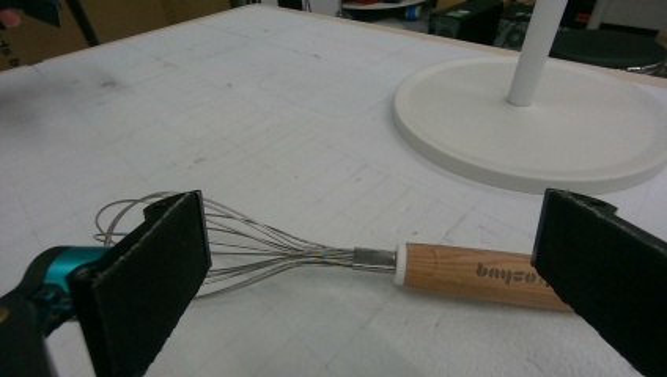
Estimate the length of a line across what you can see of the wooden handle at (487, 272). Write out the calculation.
Real span ≈ 2.1 cm
Opposite edges: (484, 299), (491, 252)
Span in the image = √((491 - 484)² + (299 - 252)²) = 48 px
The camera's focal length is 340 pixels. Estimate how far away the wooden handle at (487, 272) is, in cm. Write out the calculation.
Depth = focal length · real span / span in the image = 340 · 2.1 / 48 = 14.9 cm
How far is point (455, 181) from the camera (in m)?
0.23
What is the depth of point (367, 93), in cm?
34.1
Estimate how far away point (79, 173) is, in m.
0.27
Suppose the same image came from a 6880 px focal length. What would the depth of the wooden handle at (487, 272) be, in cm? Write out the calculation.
Depth = focal length · real span / span in the image = 6880 · 2.1 / 48 = 301.0 cm
